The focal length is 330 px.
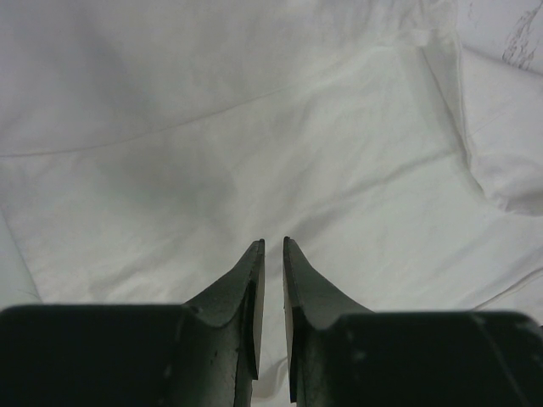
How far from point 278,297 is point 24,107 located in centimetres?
18.0

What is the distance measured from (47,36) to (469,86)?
21.4 cm

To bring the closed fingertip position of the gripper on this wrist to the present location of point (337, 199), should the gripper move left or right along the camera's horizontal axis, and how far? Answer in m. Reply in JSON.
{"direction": "right", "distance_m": 0.040}

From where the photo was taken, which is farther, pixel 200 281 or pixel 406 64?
pixel 200 281

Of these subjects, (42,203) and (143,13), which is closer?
(143,13)

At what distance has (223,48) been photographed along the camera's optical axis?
14.9 centimetres

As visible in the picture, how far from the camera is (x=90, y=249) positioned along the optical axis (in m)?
0.177

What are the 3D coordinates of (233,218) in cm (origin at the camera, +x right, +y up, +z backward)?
(-2.5, -0.8, -19.3)

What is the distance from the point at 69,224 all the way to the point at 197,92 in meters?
0.093

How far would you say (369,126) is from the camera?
7.45 inches

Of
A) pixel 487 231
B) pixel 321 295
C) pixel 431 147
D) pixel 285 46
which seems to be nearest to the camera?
pixel 321 295

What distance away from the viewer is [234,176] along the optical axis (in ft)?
0.592

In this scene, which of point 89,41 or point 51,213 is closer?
point 89,41

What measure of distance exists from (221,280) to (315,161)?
0.110 m

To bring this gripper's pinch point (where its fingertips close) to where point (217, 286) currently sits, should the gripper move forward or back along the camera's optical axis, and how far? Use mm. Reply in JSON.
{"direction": "back", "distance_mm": 56}

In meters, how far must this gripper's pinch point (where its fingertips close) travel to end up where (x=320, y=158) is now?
0.066

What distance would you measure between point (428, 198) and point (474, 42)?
9.8cm

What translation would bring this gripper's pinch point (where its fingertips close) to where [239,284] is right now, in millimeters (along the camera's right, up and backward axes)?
(-9, -4, 55)

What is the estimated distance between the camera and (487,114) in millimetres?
210

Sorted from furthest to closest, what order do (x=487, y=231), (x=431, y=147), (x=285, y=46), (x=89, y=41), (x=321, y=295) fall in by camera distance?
(x=487, y=231)
(x=431, y=147)
(x=285, y=46)
(x=89, y=41)
(x=321, y=295)

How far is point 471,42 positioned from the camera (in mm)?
184

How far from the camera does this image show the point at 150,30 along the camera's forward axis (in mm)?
138

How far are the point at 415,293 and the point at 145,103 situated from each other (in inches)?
9.85

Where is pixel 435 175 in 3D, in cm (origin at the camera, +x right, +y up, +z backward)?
(10.6, 2.0, -22.1)

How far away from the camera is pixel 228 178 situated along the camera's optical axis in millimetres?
180

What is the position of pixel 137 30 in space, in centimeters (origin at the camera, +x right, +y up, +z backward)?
(-5.7, 7.2, -13.7)

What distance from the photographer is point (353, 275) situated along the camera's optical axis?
24.6cm
